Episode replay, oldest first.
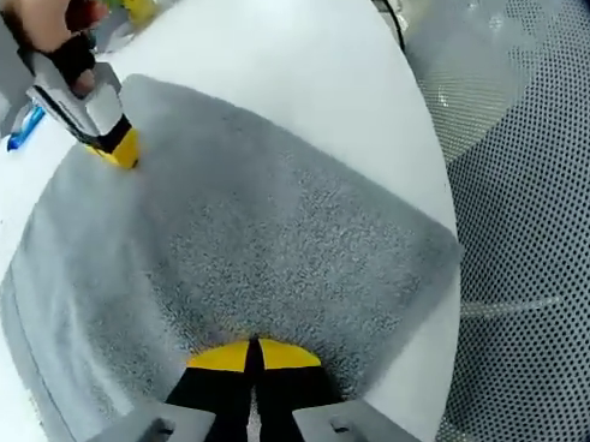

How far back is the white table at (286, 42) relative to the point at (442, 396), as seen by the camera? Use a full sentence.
Relative to the point at (442, 396), the white table at (286, 42) is further back by 122 mm.
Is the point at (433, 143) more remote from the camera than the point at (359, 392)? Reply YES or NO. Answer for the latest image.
YES
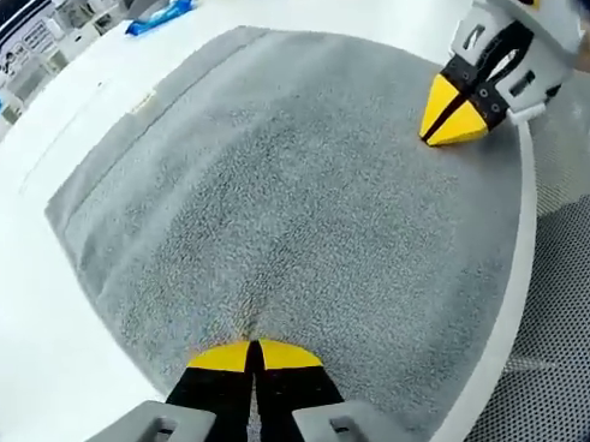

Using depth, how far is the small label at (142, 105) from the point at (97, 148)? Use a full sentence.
A straight line from the small label at (142, 105) to the point at (97, 148) would be 70 mm long.
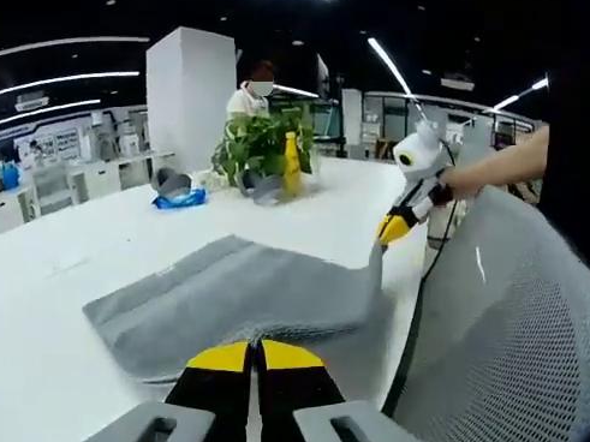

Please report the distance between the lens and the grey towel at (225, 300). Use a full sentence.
The grey towel at (225, 300) lies at roughly 336 mm from the camera.
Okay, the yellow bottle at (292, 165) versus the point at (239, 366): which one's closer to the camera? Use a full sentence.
In the comparison between the yellow bottle at (292, 165) and the point at (239, 366), the closer to the camera is the point at (239, 366).
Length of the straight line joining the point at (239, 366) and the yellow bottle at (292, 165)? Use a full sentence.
The yellow bottle at (292, 165) lies at a distance from the point at (239, 366) of about 771 mm.
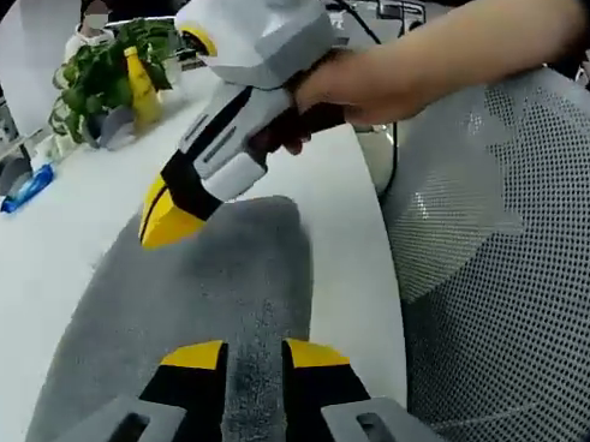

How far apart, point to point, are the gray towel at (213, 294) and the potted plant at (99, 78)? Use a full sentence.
Measured point to point, the gray towel at (213, 294) and the potted plant at (99, 78) are 580 mm apart.
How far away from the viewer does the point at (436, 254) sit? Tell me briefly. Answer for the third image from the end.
The camera depth at the point at (436, 254) is 131 mm.
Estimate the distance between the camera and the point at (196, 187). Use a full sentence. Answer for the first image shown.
As far as I can tell, the point at (196, 187) is 149 mm from the camera.
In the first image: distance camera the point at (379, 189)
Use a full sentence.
In camera coordinates, the point at (379, 189) has a depth of 139 mm.
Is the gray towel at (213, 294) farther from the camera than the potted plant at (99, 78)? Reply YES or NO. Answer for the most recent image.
NO
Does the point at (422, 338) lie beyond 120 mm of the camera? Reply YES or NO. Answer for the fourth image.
YES
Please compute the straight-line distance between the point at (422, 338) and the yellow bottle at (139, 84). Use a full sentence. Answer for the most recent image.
The yellow bottle at (139, 84) lies at a distance from the point at (422, 338) of about 658 mm.
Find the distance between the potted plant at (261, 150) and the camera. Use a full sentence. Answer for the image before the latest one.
The camera is separated from the potted plant at (261, 150) by 810 mm.
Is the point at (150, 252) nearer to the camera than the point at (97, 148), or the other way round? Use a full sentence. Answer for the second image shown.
Looking at the point at (97, 148) and the point at (150, 252), the camera sits closer to the point at (150, 252).
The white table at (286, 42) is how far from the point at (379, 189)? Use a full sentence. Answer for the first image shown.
In the real scene, the point at (379, 189) and the white table at (286, 42) are separated by 193 mm, point to point.
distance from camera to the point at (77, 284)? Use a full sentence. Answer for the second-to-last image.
The point at (77, 284) has a depth from the camera of 322 mm.
